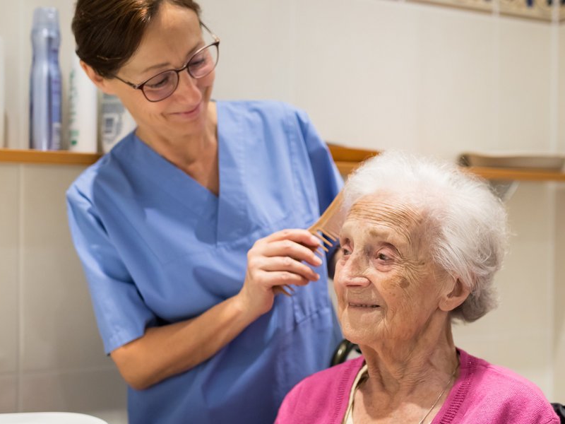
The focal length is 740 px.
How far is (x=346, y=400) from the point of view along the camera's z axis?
1385 millimetres

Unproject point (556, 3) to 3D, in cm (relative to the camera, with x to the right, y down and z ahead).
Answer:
(92, -70, 245)

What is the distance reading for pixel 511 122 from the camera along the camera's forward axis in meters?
2.41

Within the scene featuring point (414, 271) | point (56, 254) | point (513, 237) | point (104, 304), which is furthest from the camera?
point (513, 237)

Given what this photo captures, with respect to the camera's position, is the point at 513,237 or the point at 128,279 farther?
the point at 513,237

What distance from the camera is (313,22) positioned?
210 cm

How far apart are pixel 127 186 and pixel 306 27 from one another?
78cm

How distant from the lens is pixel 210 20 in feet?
6.45

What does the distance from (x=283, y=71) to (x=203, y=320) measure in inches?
33.1

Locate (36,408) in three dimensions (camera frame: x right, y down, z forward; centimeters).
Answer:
(-60, 48, 184)

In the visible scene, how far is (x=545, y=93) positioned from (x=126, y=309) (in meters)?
1.64

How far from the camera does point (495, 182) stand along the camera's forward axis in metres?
2.19

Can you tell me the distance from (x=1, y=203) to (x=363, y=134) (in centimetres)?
102

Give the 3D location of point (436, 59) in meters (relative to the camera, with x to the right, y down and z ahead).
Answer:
(0.48, -0.48, 2.29)

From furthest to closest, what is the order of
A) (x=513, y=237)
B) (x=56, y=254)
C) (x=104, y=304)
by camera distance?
(x=513, y=237) → (x=56, y=254) → (x=104, y=304)

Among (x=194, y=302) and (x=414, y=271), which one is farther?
(x=194, y=302)

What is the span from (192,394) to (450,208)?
689mm

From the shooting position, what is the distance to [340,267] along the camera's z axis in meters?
1.33

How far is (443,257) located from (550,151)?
55.2 inches

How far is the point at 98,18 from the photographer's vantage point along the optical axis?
1.40 meters

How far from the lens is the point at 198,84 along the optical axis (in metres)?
1.48

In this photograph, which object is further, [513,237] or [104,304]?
[513,237]

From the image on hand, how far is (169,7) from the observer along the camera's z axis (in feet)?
4.66
